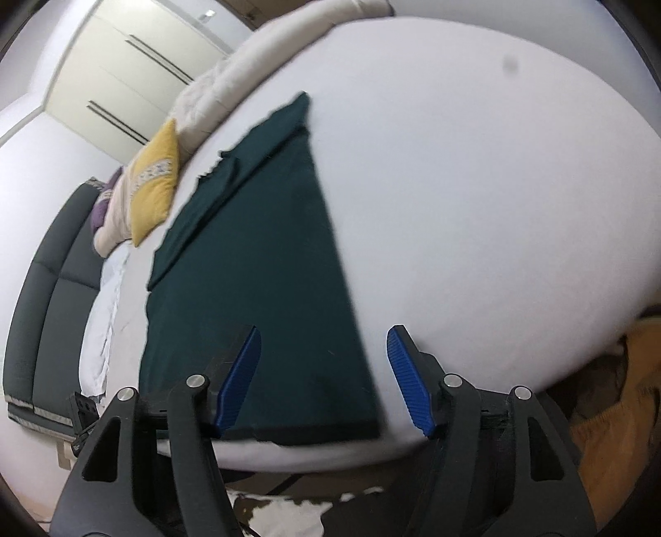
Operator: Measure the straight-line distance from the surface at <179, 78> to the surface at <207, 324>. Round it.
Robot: About 2.42 m
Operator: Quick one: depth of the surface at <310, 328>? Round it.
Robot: About 0.20 m
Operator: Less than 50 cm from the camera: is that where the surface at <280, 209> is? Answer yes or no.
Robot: Yes
